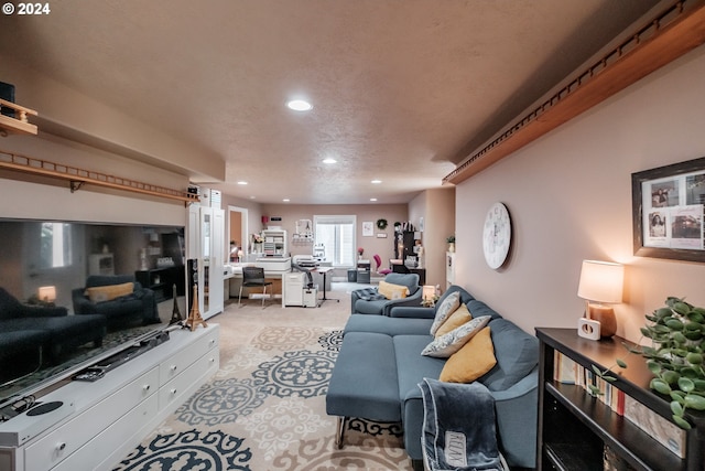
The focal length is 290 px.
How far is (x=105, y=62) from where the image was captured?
4.85 ft

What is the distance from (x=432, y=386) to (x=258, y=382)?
1908 mm

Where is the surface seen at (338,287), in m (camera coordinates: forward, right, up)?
(7.93, -0.38, -1.42)

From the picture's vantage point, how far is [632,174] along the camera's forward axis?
124 centimetres

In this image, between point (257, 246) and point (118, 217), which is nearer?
point (118, 217)

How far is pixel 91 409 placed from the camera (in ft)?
5.51

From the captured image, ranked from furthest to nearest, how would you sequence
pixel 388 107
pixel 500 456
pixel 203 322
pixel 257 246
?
pixel 257 246
pixel 203 322
pixel 388 107
pixel 500 456

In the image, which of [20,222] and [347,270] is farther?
[347,270]

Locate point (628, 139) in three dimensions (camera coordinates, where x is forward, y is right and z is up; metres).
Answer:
(1.26, 1.20, 0.42)

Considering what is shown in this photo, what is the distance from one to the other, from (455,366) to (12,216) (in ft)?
9.60

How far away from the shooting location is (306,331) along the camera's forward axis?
4.38 meters

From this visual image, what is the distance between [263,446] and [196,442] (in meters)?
0.48

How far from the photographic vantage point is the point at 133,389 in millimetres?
1982

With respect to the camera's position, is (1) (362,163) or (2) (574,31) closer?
(2) (574,31)

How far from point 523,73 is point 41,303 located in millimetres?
3005

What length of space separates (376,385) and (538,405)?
3.29ft

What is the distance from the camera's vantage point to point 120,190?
246 cm

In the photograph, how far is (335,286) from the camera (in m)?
8.09

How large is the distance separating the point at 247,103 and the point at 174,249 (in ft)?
5.55

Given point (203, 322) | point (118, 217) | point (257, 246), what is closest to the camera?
point (118, 217)

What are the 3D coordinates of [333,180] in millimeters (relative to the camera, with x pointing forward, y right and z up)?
(4742, -315, 901)

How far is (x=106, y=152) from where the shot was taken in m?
2.32

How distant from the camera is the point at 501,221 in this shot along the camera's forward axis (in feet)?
7.96
